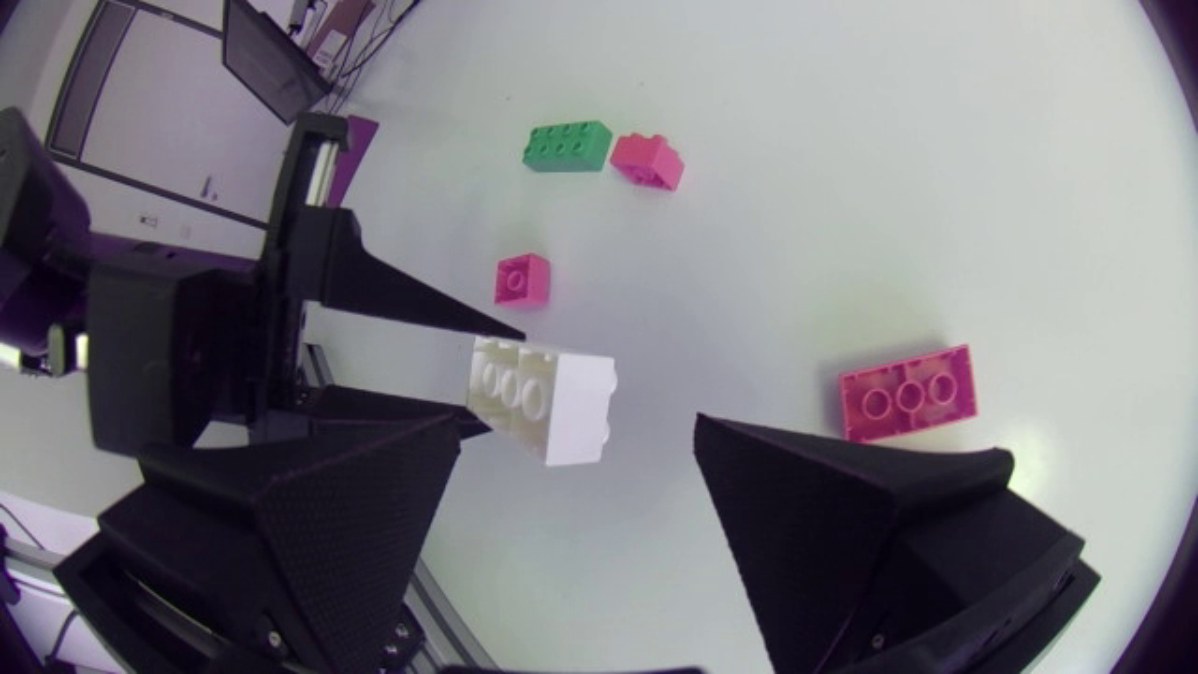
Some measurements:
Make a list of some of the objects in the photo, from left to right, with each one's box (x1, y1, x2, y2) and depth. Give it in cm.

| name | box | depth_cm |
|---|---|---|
| pink toy brick | [494, 253, 550, 307] | 27.4 |
| green toy brick | [522, 120, 612, 172] | 27.1 |
| pink toy brick | [610, 133, 683, 191] | 22.3 |
| pink toy brick | [839, 344, 977, 442] | 13.0 |

